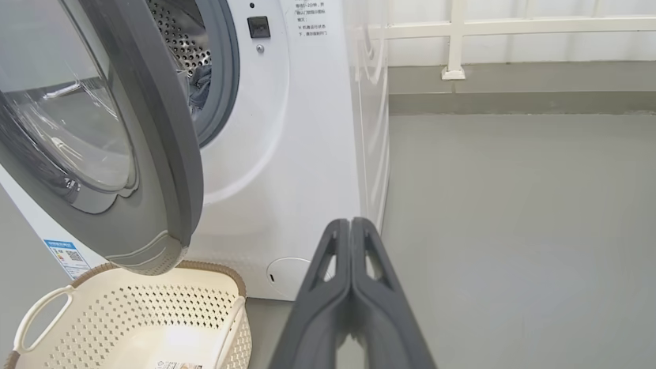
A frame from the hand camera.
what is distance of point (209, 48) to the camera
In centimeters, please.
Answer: 42 cm
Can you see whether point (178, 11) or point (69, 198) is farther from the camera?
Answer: point (69, 198)
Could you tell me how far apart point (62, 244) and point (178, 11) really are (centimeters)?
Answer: 47 cm
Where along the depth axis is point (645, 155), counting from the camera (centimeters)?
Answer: 85 cm
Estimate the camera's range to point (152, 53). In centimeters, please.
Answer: 23 cm
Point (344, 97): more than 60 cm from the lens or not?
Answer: no
